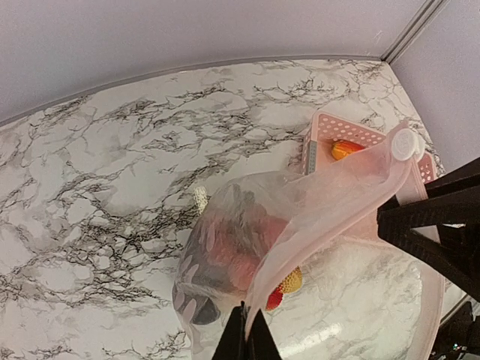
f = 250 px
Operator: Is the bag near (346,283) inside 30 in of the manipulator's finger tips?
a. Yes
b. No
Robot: a.
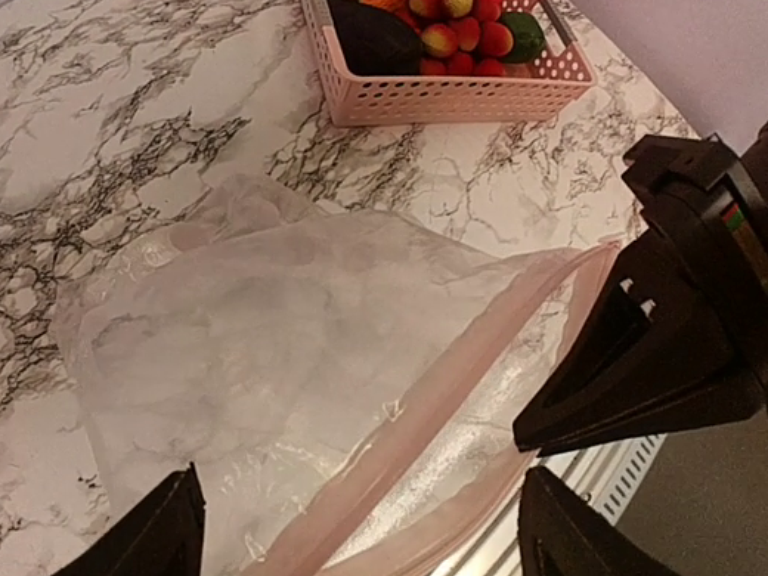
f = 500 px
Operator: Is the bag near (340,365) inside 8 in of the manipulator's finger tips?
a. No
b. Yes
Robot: a.
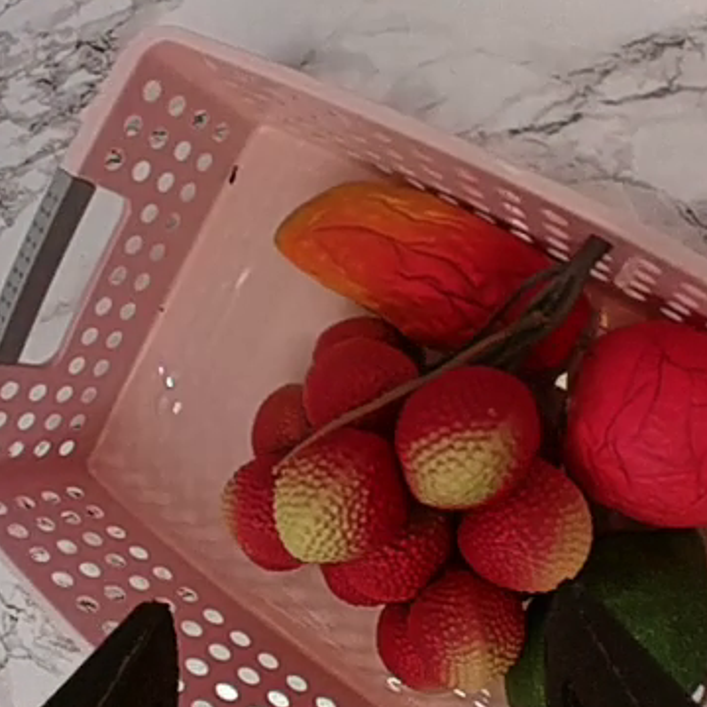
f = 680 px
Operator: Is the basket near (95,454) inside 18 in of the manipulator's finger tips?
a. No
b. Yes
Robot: b.
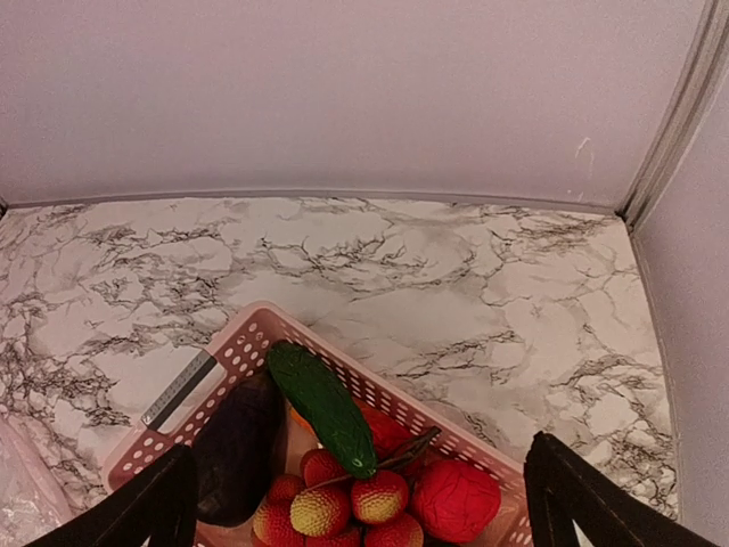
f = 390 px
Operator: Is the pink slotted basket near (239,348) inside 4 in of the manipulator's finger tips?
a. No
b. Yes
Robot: a.
